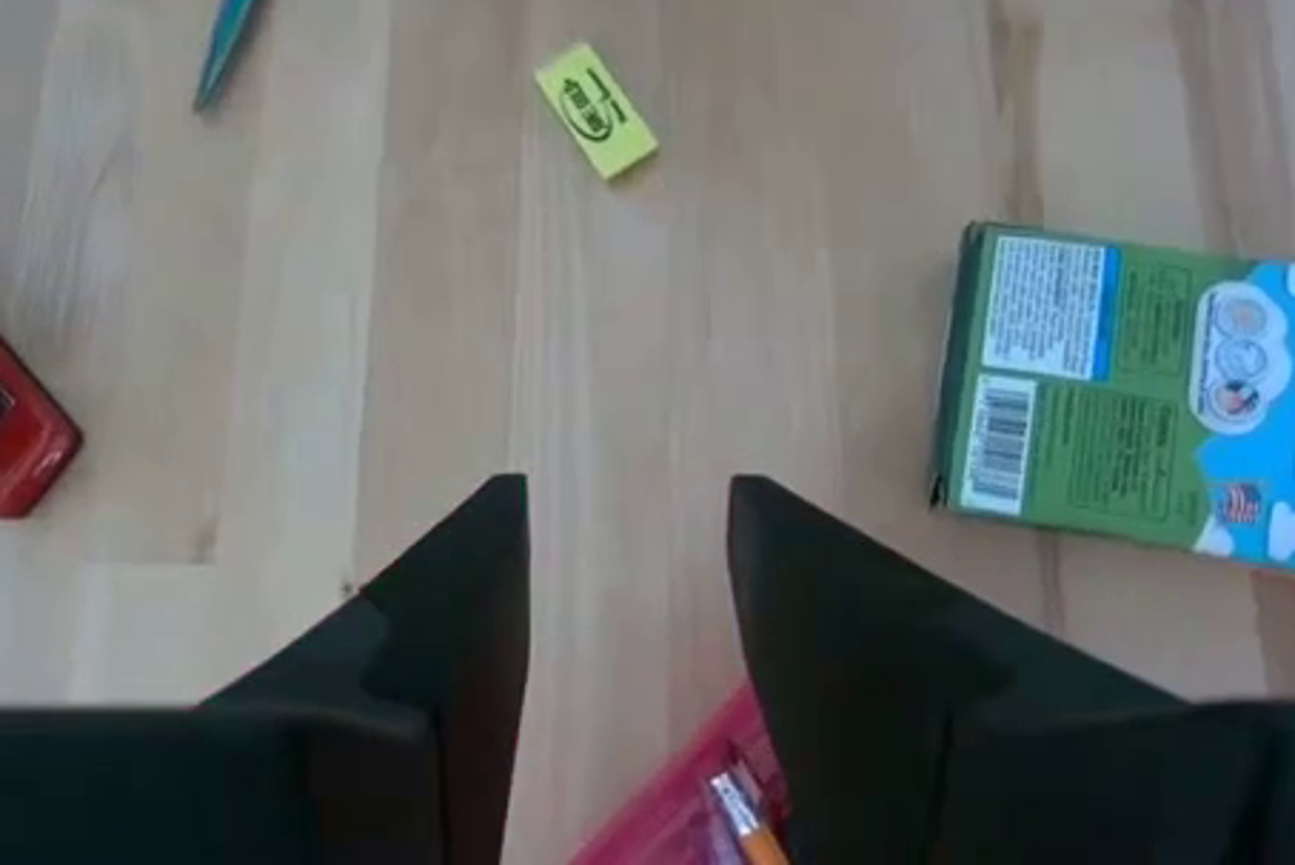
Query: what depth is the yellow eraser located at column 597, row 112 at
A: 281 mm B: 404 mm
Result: A
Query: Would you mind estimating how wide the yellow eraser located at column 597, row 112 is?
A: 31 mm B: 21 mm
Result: B
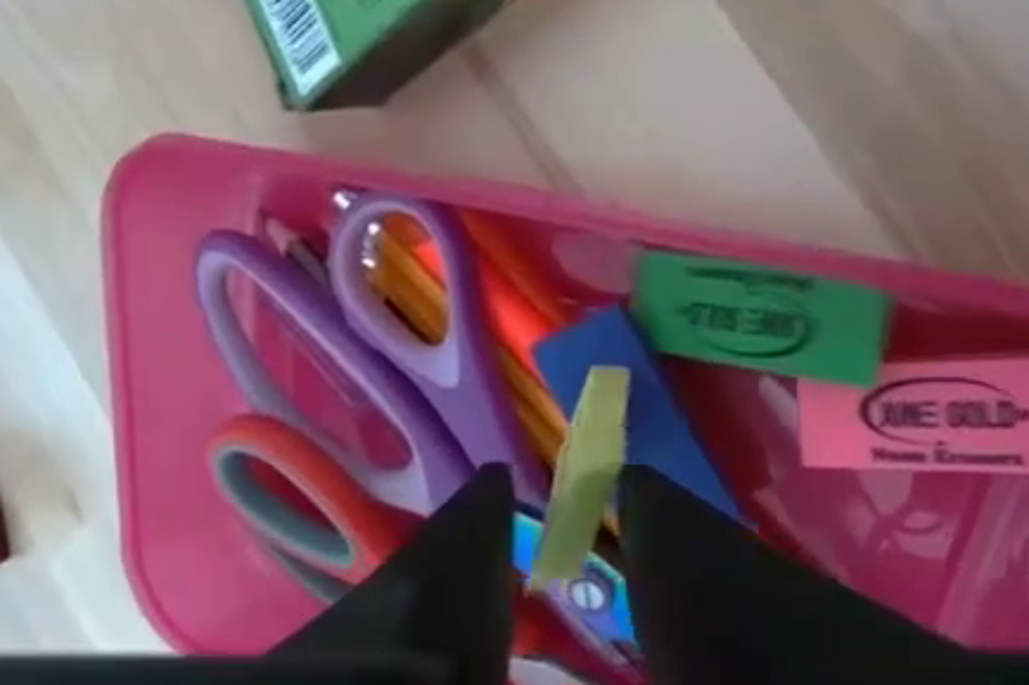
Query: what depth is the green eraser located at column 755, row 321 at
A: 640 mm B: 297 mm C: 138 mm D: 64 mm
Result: C
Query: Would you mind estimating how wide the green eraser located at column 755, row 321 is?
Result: 18 mm
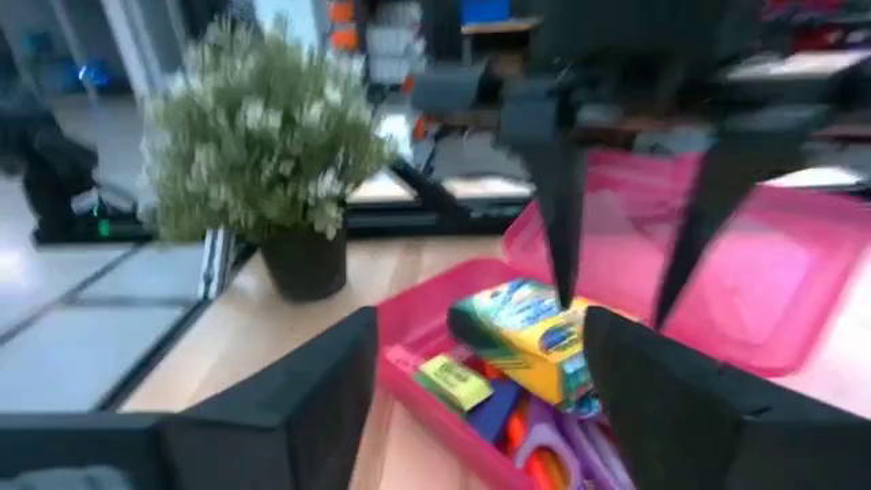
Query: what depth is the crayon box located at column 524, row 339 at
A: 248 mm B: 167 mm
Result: A
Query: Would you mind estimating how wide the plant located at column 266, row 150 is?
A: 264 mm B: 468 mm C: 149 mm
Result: C
